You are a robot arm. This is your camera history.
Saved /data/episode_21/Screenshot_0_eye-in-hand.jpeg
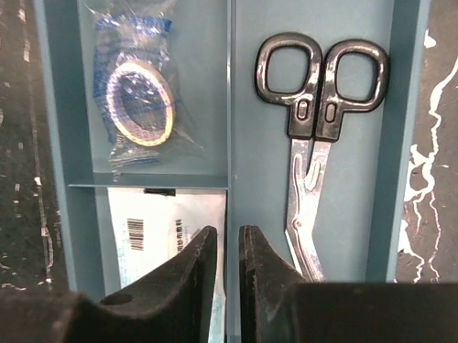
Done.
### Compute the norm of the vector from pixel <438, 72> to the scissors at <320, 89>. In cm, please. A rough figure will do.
Around 6 cm.

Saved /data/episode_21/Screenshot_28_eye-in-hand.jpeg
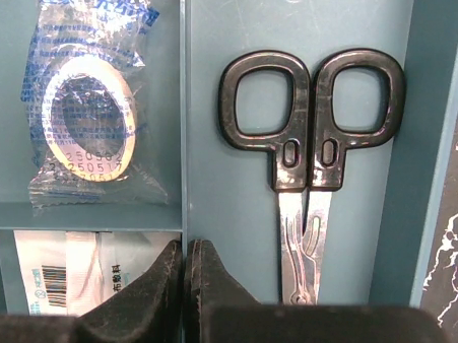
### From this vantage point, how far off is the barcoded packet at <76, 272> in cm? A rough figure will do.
The camera is 14 cm from the barcoded packet at <76, 272>.

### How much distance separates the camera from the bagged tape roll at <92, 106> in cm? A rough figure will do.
About 12 cm from the camera.

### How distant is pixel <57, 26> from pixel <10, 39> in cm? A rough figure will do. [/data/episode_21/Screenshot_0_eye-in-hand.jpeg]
approx 4 cm

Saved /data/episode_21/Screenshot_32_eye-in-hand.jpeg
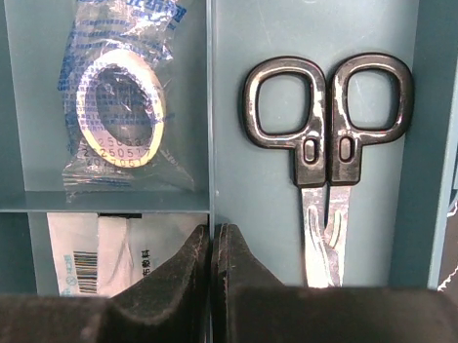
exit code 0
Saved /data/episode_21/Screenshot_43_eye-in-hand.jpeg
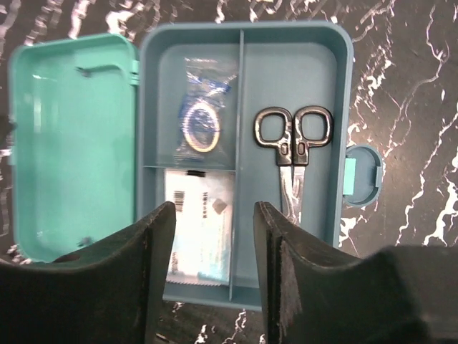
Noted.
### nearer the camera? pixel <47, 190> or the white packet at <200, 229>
The nearer one is the white packet at <200, 229>.

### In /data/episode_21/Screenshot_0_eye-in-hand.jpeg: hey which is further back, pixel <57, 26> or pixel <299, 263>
Farther: pixel <299, 263>

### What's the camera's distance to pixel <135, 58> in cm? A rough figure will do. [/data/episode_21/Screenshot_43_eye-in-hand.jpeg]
22 cm from the camera.

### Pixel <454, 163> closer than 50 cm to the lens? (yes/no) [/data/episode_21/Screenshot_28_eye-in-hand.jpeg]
yes

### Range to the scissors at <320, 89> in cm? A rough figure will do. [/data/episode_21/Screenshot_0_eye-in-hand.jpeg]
About 17 cm.

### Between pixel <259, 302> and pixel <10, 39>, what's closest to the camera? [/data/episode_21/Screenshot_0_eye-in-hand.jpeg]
Closer: pixel <259, 302>

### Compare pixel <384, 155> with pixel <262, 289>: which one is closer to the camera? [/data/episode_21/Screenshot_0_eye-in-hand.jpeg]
That would be pixel <262, 289>.

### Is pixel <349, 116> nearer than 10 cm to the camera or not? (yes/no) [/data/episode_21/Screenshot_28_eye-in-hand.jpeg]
no

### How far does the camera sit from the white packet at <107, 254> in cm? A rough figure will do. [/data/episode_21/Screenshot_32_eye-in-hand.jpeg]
The camera is 14 cm from the white packet at <107, 254>.

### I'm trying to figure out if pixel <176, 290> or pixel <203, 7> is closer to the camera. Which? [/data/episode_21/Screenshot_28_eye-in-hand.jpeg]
Pixel <176, 290> is the nearer one.

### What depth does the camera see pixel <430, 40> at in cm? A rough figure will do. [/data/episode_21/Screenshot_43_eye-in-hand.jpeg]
The camera is 30 cm from pixel <430, 40>.

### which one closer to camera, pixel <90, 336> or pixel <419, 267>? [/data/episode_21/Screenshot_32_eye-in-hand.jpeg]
Should be pixel <90, 336>.

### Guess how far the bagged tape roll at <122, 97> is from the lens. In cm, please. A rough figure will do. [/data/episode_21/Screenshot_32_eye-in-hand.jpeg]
It's roughly 12 cm from the lens.

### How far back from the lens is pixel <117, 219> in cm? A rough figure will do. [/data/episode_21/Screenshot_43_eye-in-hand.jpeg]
Looks like 27 cm.

